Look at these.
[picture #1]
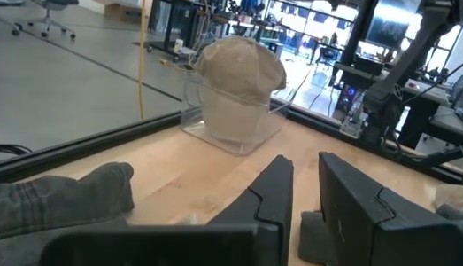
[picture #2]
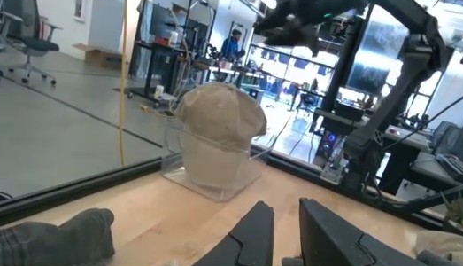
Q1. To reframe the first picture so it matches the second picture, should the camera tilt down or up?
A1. Up

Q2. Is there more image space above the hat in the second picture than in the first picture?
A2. Yes

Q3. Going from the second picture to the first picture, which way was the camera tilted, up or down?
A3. Down

